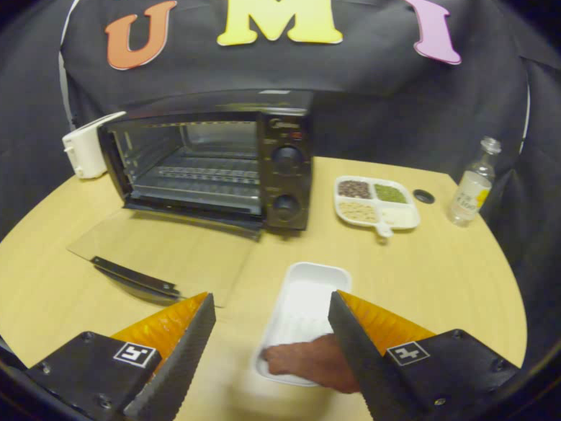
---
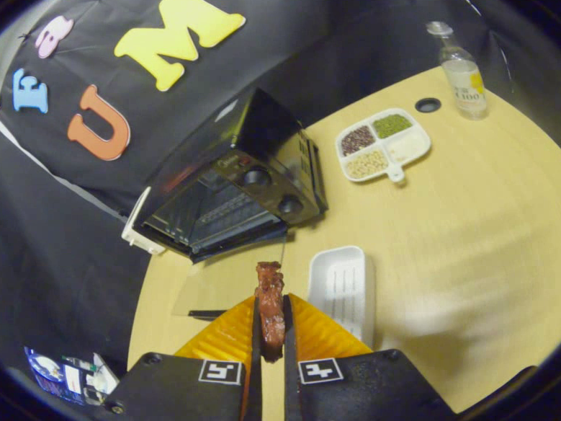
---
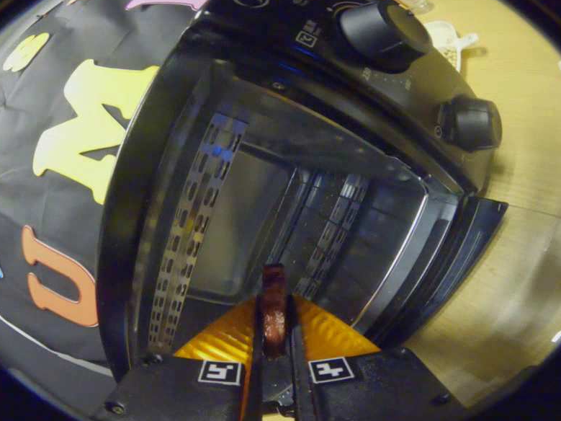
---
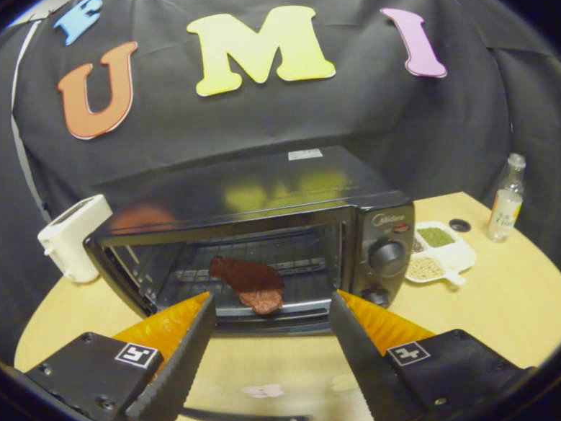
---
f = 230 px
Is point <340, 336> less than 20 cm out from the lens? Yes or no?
Yes.
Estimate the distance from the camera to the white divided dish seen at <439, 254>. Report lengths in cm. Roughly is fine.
32
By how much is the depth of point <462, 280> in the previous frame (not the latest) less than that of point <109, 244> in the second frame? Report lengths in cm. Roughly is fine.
66
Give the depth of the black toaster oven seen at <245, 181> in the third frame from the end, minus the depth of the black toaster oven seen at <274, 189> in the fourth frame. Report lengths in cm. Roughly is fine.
6
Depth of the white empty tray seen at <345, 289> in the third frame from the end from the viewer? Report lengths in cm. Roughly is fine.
26
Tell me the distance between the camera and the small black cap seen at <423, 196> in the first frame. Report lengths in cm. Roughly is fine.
44
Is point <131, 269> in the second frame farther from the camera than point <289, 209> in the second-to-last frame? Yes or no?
Yes.
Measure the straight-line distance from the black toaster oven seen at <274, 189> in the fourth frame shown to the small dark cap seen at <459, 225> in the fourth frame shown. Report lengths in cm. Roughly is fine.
43
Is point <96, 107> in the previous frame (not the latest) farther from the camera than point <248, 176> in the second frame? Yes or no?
Yes.
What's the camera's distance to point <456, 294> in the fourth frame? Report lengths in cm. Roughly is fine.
25
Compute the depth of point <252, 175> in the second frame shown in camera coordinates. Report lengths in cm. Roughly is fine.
27
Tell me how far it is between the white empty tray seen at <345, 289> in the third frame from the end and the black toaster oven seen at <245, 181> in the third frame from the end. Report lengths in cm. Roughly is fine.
19
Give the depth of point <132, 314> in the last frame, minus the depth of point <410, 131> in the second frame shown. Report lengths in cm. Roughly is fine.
-5
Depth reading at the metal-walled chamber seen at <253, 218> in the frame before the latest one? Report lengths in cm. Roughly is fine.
31
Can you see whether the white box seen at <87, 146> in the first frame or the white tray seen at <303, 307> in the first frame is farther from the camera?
white box
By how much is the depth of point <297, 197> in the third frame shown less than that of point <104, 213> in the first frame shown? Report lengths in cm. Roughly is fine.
10
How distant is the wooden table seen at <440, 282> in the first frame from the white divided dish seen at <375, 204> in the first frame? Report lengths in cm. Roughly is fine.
20
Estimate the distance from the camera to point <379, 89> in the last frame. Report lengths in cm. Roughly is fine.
48
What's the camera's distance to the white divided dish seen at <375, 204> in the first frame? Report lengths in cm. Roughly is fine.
40
